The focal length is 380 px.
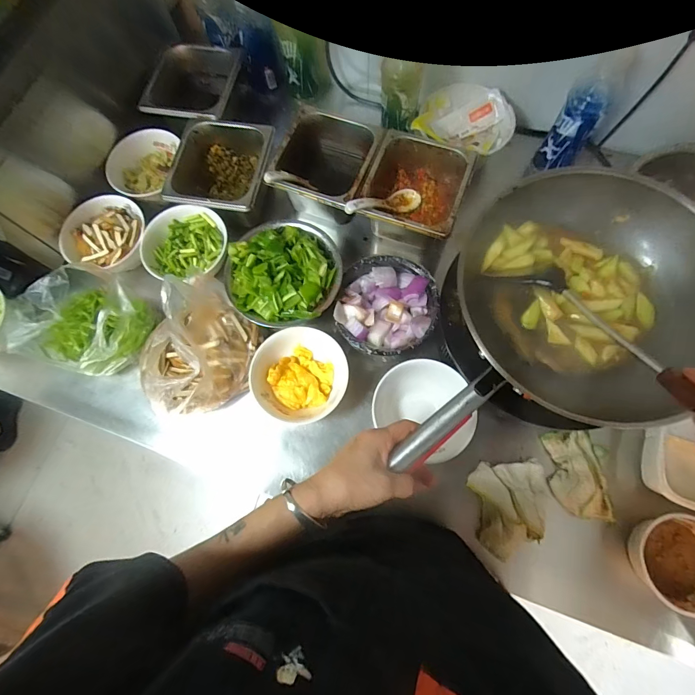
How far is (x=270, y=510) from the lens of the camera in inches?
13.42

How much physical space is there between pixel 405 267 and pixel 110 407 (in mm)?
549

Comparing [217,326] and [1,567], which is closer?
[217,326]

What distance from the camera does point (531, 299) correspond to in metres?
0.530

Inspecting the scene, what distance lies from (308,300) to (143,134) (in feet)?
1.519

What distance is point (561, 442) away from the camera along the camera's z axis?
559 mm

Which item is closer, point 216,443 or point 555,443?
point 555,443

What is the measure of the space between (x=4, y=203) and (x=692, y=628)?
113.2 centimetres

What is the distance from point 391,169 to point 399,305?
25.6 cm

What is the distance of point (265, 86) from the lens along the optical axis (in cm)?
76.2

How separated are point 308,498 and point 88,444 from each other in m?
1.451

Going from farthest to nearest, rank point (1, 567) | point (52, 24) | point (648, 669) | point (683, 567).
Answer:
point (1, 567), point (648, 669), point (52, 24), point (683, 567)

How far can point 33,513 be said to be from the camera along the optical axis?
140.7 cm

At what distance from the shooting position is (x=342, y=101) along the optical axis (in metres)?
0.805

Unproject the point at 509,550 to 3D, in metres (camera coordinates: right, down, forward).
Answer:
(0.225, 0.282, 0.522)

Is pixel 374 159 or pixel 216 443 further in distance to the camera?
pixel 216 443

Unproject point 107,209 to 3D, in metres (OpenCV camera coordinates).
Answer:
(-0.417, -0.240, 0.652)

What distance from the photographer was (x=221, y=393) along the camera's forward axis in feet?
1.936

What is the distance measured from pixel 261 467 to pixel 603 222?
4.650ft

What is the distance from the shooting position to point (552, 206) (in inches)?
20.35

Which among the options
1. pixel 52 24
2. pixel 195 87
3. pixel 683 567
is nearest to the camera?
pixel 683 567

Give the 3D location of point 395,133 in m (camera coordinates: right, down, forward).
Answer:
(0.081, -0.359, 0.631)

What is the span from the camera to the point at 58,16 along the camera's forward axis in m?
0.575
